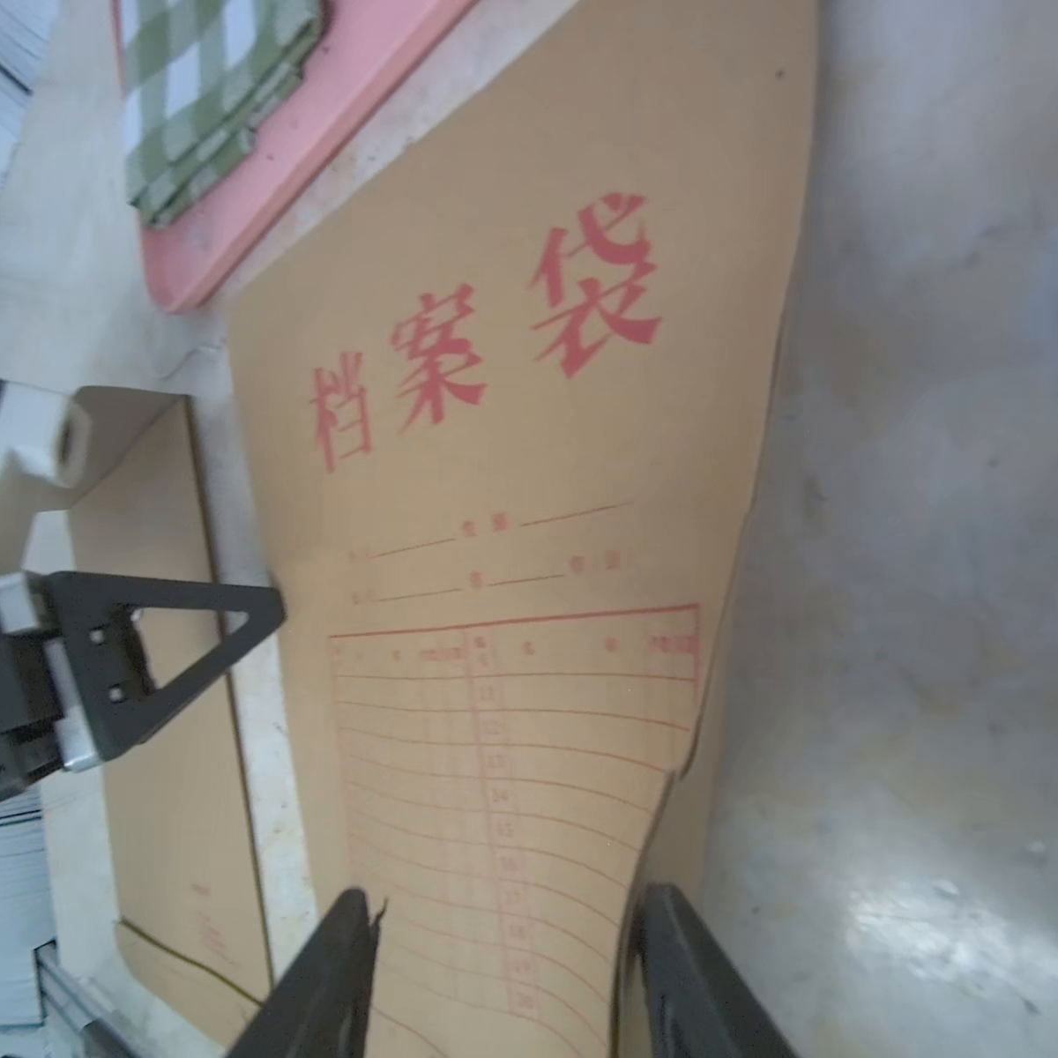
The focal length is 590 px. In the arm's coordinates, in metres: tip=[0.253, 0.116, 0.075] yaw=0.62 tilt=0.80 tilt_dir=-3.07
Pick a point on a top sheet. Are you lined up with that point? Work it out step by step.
Top sheet: at (499, 823)
Going straight down, the gripper lands at: (680, 778)
Gap right in the picture ≈ -0.057 m
Gap up in the picture ≈ -0.030 m
Picture right, in the arm's axes = (cos(yaw), sin(yaw)) = (cos(0.62), sin(0.62)) = (0.814, 0.581)
Picture up, in the arm's axes = (-sin(yaw), cos(yaw)) = (-0.581, 0.814)
Move = gap right × picture right + gap up × picture up = -0.057 × (0.814, 0.581) + (-0.030) × (-0.581, 0.814) = (-0.029, -0.058) m
Goal = tip + move = (0.253, 0.116) + (-0.029, -0.058) = (0.224, 0.058) m
Length of the move = √((-0.029)² + (-0.058)²) = 0.065 m
Lined up (within 0.02 m)? 0.065 ≥ 0.02, so no
